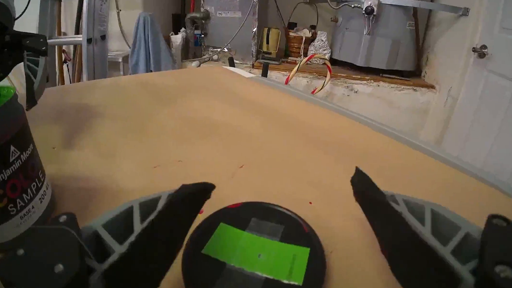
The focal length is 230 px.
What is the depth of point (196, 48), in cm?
149.8
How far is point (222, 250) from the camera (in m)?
0.113
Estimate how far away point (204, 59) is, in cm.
143.3
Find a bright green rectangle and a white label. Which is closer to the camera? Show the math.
Bright green rectangle: at (272, 259), depth ≈ 11.1 cm
White label: at (219, 13), depth ≈ 140.2 cm
Compare the depths: 11.1 < 140.2
Answer: bright green rectangle
